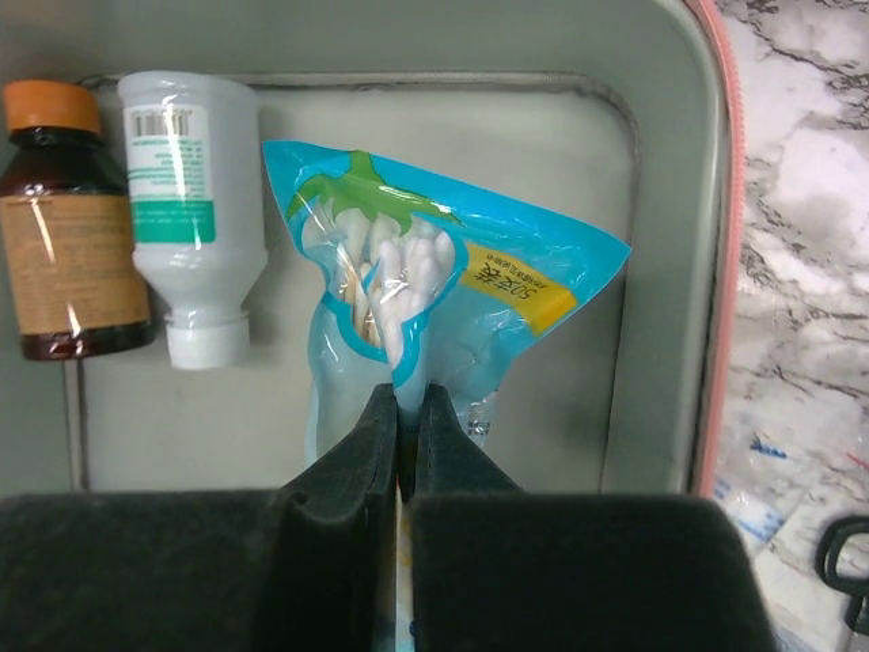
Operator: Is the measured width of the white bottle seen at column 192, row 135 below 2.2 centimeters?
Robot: Nope
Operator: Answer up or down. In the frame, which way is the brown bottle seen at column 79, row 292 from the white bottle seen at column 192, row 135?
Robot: down
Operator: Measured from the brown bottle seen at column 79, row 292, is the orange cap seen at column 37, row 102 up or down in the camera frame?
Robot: up
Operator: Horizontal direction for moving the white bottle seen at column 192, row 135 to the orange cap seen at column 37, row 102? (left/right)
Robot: left
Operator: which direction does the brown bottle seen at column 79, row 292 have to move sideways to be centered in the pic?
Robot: right
